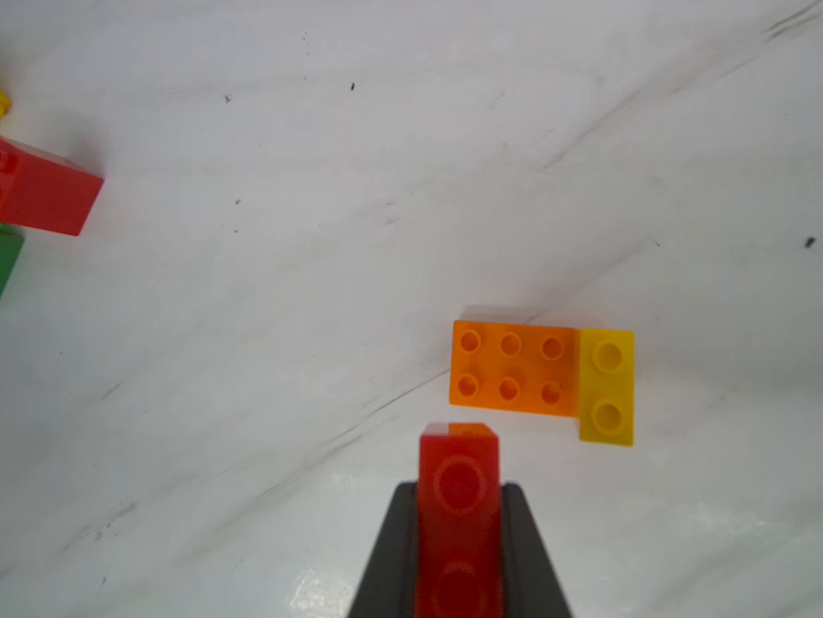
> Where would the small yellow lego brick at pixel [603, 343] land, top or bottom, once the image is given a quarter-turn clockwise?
bottom
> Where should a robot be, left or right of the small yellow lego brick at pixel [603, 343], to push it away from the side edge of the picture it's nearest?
right
